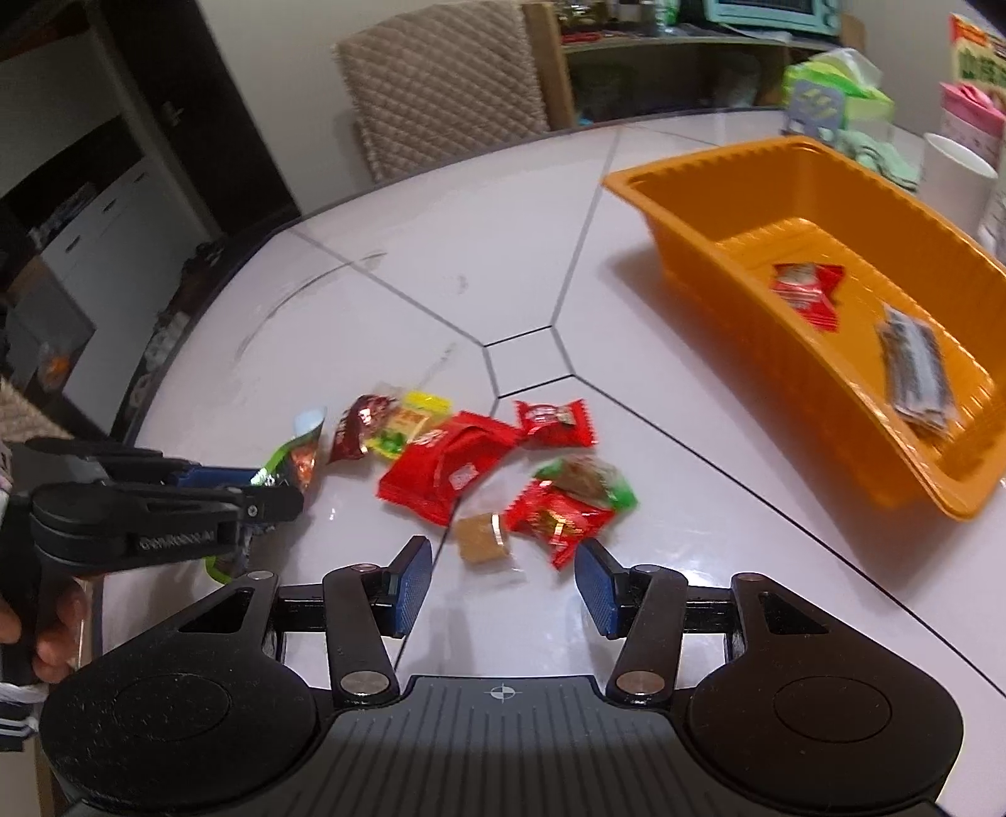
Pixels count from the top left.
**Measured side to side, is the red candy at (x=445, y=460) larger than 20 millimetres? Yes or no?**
yes

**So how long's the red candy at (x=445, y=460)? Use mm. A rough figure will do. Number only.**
61

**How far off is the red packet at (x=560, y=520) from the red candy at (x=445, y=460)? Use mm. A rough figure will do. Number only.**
61

